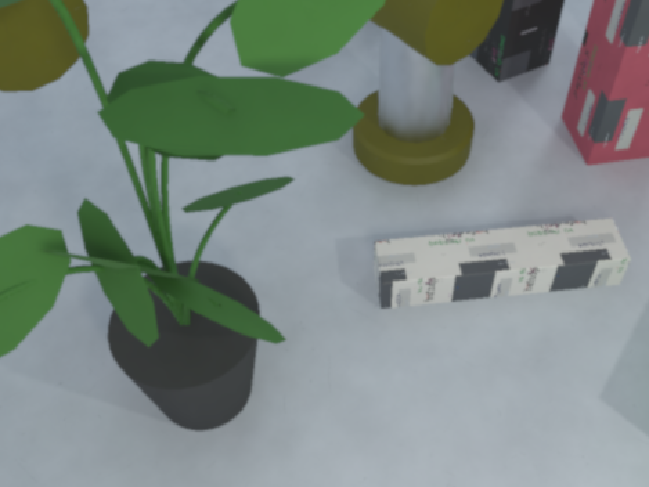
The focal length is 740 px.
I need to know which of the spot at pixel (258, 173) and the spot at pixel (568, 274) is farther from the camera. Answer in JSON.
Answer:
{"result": "spot at pixel (258, 173)"}
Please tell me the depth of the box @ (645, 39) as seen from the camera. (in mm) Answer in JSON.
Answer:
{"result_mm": 580}
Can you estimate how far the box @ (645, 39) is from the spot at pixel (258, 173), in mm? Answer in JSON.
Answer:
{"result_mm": 349}
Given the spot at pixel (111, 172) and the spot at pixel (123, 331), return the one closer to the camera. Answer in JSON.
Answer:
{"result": "spot at pixel (123, 331)"}
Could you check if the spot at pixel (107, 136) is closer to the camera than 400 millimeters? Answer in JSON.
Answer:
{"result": false}
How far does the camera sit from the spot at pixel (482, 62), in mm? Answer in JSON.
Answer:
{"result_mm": 779}
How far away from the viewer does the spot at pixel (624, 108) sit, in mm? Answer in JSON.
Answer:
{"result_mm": 636}
